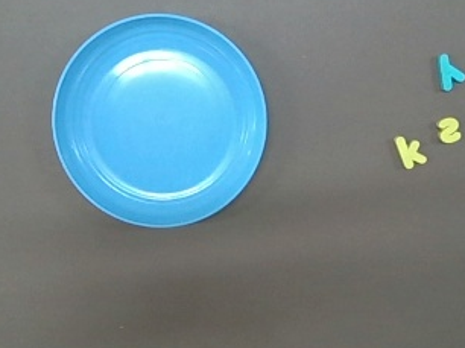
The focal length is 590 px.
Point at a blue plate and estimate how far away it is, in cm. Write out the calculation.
Pixel: (158, 105)
Endpoints: (111, 24), (207, 216)
Size in the image = √((207 − 111)² + (216 − 24)²) = 215 px
Real size ≈ 19.8 cm
Distance from the camera = focal length × real size / size in the image = 590 × 19.8 / 215 = 54.3 cm
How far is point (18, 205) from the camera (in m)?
0.58
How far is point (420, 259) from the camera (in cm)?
58.7
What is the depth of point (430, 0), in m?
0.55
